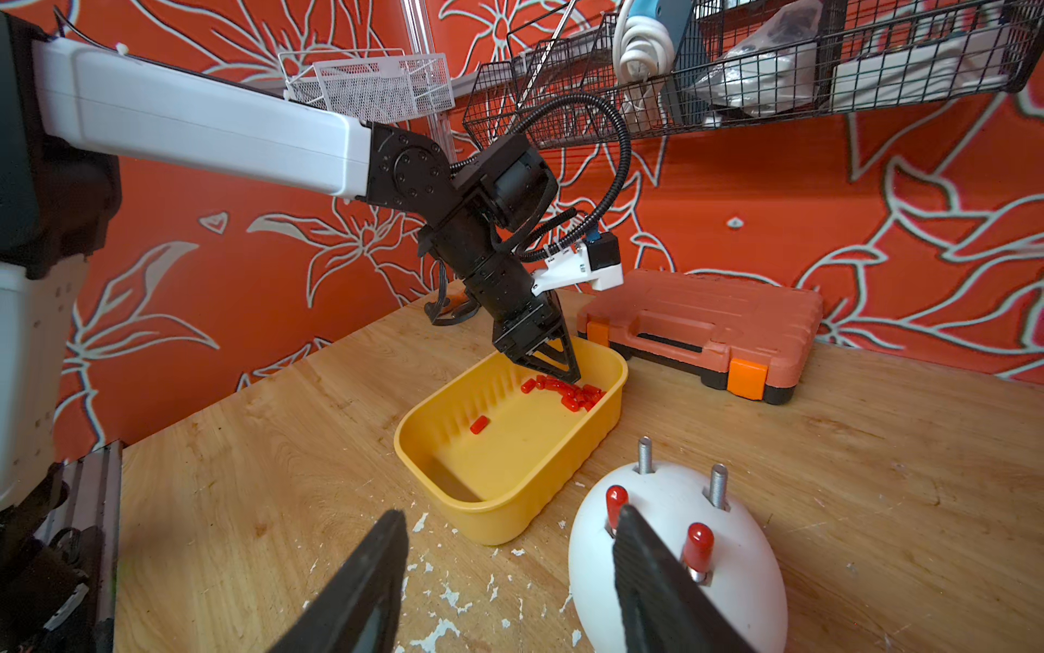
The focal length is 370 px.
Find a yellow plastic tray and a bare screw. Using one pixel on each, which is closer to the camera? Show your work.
Yellow plastic tray: at (491, 477), depth ~ 38.6 cm
Bare screw: at (719, 472), depth ~ 19.4 cm
Comparison: 19.4 < 38.6
Answer: bare screw
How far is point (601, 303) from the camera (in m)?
0.561
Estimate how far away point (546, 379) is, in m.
0.498
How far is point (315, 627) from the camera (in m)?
0.061
